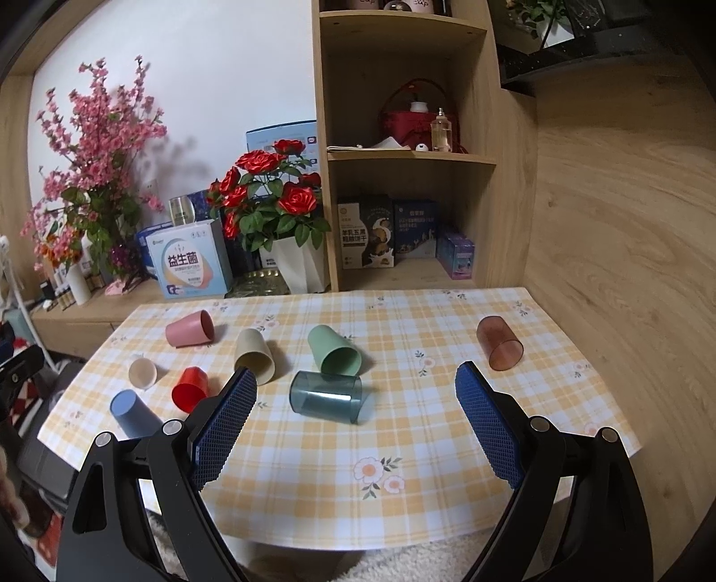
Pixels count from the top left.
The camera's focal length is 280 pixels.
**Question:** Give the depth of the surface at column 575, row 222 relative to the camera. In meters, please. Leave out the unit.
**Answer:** 0.443

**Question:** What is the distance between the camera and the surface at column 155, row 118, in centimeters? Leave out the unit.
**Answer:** 64.5

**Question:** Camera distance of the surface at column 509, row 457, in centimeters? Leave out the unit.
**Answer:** 6.3

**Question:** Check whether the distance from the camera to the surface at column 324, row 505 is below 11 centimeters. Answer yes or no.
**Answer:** no

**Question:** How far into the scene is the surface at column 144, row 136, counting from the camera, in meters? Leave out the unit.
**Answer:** 0.642

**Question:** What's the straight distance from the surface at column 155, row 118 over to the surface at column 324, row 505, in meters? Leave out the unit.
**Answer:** 1.186

